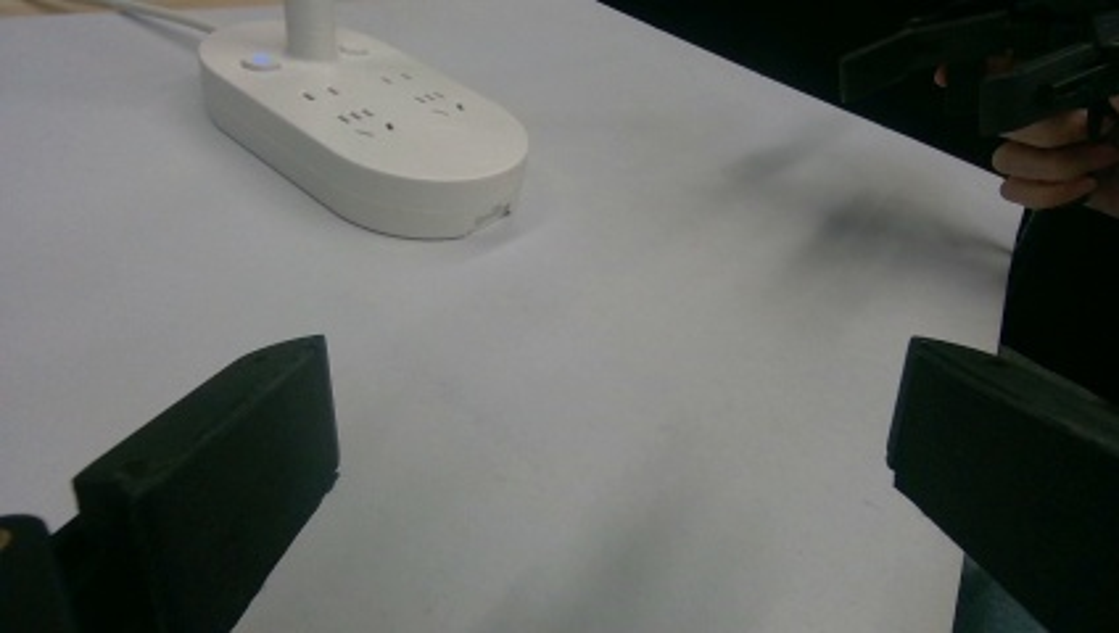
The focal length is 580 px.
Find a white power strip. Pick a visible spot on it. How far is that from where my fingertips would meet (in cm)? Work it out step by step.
Where the fingertips would meet: at (608, 355), depth ≈ 11.4 cm
White power strip: at (394, 143), depth ≈ 24.1 cm
Forward = object depth - fingertip depth = 24.1 - 11.4 = 12.7 cm
Right of the fingertips ≈ -7.9 cm
Down from the fingertips ≈ -8.1 cm
Total distance = √(forward² + right² + down²) = √(12.7² + (-7.9)² + (-8.1)²) = 17.0 cm
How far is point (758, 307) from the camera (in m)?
0.269
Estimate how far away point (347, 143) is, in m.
0.233
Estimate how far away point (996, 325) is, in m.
0.308
